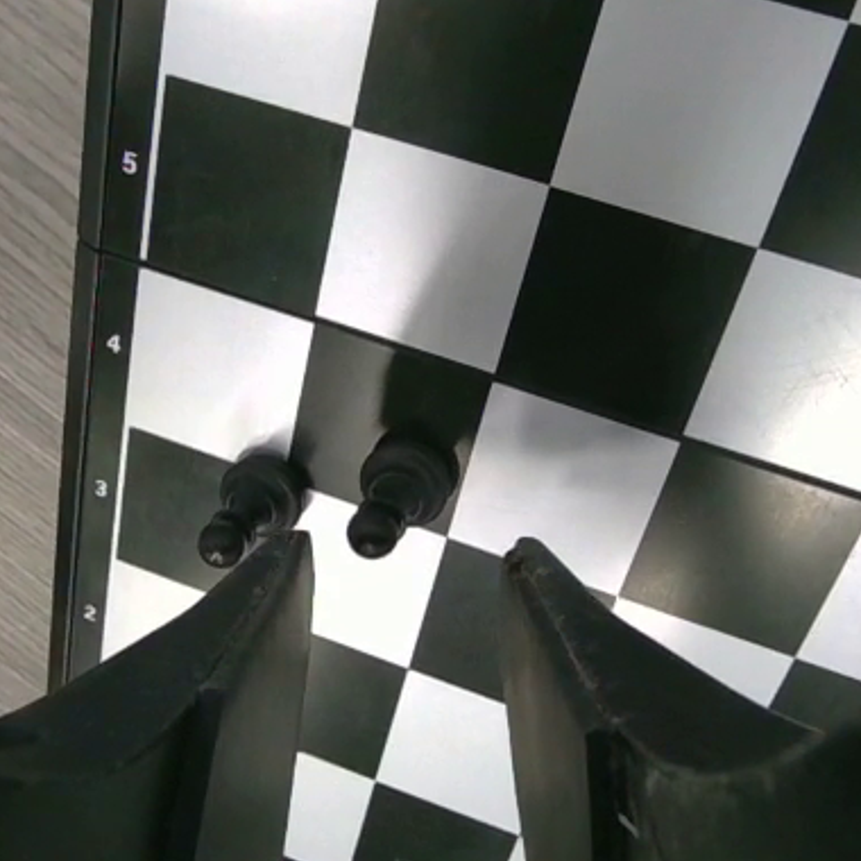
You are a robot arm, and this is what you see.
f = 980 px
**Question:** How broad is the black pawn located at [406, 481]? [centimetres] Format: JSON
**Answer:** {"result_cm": 1.3}

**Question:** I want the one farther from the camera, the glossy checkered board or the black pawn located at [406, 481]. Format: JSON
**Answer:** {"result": "black pawn"}

